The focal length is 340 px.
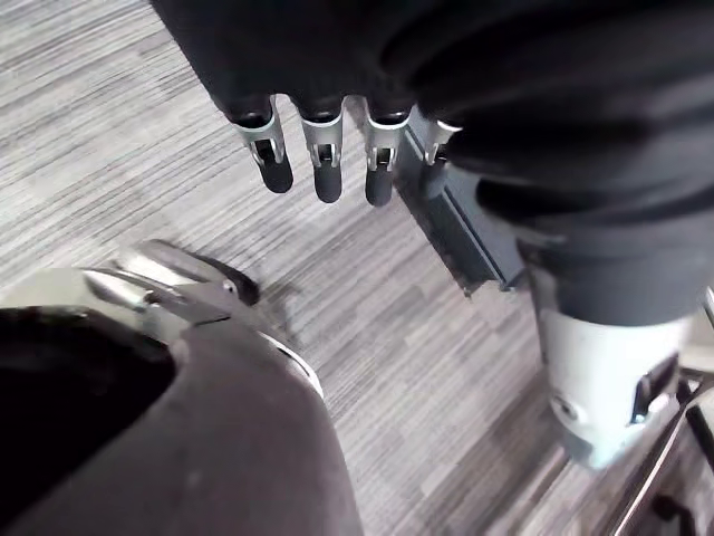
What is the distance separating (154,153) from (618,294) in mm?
646

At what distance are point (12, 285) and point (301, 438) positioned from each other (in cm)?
56.7

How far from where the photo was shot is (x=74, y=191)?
50.2 centimetres

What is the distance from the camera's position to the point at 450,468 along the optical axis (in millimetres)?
695

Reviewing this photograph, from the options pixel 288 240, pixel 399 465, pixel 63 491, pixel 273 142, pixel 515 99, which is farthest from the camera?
pixel 399 465

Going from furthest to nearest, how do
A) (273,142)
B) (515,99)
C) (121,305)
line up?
(121,305)
(273,142)
(515,99)

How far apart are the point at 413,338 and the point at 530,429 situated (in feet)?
1.20

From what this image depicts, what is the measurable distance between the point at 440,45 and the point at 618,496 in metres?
1.19

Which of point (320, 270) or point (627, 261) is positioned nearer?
point (627, 261)

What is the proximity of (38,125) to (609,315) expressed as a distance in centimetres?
71.0

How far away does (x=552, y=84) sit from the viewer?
4.7 cm

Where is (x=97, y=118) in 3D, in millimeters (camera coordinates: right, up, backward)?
(-410, 241, -514)

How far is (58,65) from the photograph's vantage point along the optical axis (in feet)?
1.62

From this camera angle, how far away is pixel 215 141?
0.57m

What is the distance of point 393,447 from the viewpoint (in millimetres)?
656

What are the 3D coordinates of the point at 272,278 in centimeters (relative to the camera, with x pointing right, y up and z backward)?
(-16.6, -0.1, -59.7)

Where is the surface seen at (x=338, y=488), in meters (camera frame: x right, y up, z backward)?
(-0.014, -0.105, -0.169)

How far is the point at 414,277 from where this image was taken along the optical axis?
2.274 feet

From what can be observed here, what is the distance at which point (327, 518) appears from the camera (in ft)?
0.48

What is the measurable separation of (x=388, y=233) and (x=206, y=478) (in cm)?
59.7

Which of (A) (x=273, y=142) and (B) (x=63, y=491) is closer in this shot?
(B) (x=63, y=491)

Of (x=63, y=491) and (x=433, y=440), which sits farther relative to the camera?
(x=433, y=440)

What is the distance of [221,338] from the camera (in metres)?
0.20
